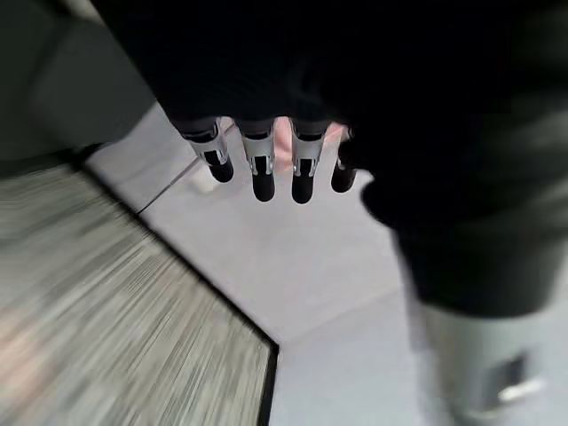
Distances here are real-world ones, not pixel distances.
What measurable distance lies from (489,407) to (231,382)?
2.892 ft

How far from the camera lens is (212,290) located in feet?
3.418

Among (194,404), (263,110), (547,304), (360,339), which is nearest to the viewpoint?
(263,110)

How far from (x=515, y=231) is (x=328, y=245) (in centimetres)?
89.1

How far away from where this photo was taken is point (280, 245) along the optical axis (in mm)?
968

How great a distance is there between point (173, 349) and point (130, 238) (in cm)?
37.7

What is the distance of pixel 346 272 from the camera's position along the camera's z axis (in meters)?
0.994

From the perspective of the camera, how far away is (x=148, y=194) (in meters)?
0.907

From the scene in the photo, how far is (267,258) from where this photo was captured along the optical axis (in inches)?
39.21

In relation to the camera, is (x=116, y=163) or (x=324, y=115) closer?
(x=324, y=115)

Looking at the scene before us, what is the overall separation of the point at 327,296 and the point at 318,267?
13.1 cm

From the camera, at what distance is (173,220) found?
942 millimetres

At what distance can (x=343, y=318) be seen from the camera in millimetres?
990

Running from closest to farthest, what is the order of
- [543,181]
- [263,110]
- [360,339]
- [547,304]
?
[543,181]
[263,110]
[547,304]
[360,339]

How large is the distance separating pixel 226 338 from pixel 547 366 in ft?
2.818

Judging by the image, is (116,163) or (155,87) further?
(116,163)

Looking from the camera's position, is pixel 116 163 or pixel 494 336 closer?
pixel 494 336

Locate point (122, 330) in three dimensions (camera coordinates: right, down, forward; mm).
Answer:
(-424, 257, 710)

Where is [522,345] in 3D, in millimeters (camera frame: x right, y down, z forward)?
(103, 51, 123)

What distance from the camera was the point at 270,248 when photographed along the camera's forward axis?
977 mm

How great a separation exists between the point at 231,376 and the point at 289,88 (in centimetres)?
98.4

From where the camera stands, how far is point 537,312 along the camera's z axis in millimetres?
113

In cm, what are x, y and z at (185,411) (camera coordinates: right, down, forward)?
(-26.8, 46.9, 71.8)
